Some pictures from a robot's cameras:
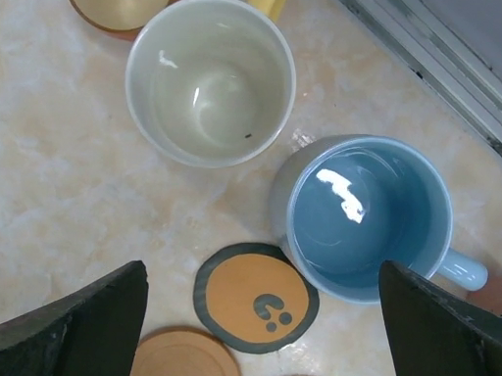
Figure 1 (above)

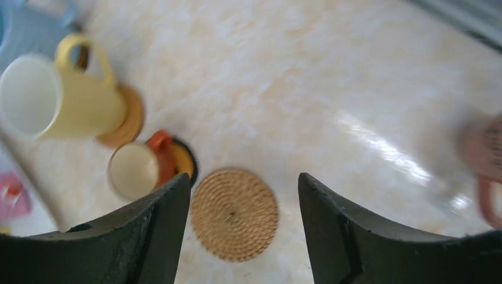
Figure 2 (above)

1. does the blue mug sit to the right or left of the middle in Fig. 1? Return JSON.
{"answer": "right"}
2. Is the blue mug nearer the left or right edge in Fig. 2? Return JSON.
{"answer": "left"}
